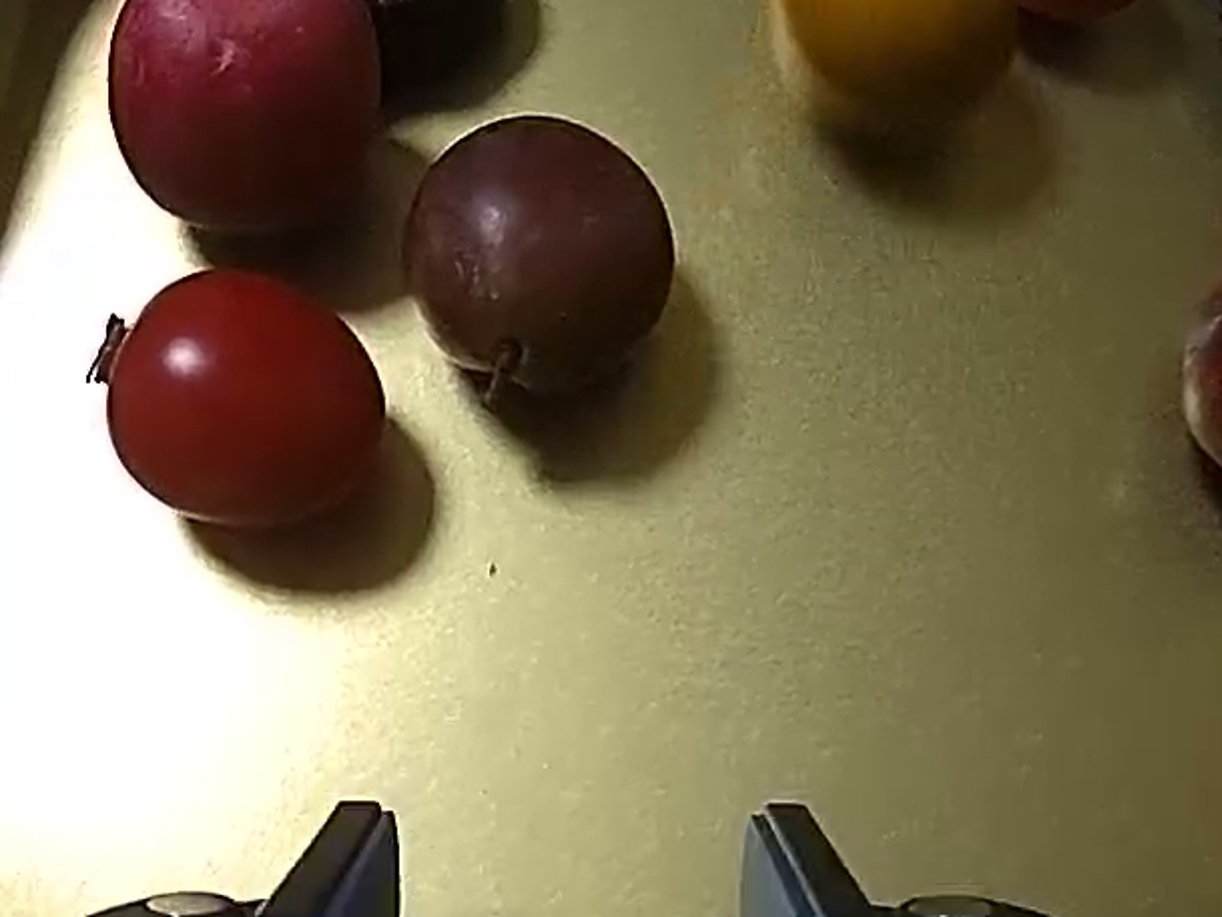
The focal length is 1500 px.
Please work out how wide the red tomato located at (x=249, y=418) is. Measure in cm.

My estimate is 3.9 cm.

